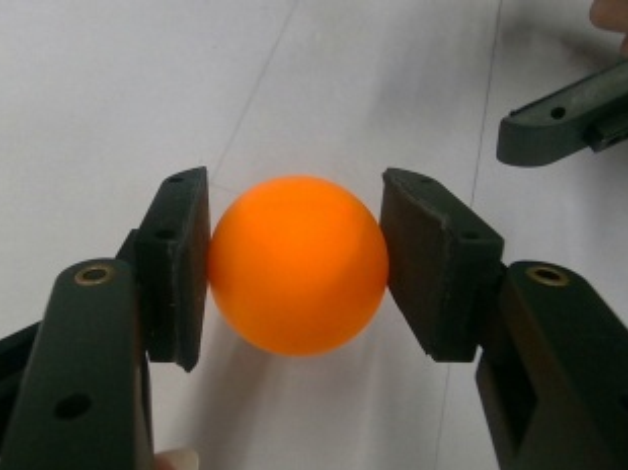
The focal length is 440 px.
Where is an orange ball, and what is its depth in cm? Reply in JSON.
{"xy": [298, 266], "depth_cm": 9.7}
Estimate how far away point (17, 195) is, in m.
0.145
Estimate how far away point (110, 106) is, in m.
0.166
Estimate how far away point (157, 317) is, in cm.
8.5
